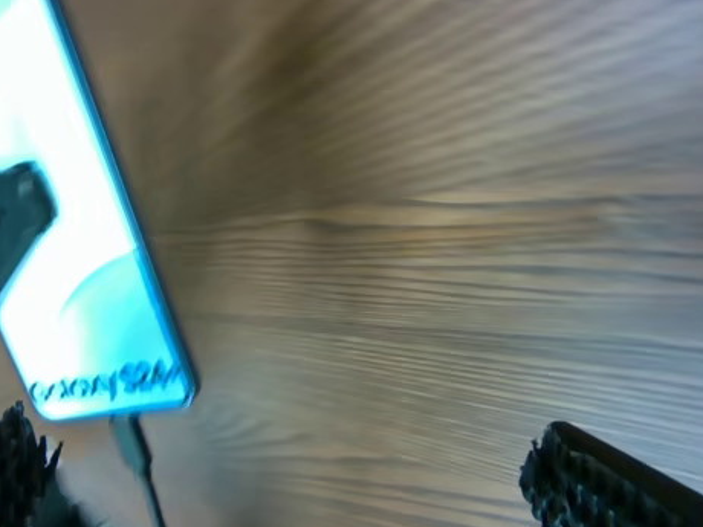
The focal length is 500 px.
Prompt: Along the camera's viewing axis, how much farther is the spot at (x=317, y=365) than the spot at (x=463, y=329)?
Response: Close to 74 mm.

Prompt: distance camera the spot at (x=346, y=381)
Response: Roughly 329 mm from the viewpoint.

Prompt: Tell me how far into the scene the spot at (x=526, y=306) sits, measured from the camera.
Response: Approximately 245 mm.

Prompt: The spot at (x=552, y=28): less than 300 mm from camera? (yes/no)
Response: yes

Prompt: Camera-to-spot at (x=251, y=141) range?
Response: The camera is 325 mm from the spot at (x=251, y=141).

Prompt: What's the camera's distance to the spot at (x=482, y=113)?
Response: I'd say 234 mm.

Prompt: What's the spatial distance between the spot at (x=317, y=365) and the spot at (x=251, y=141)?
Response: They're about 159 mm apart.

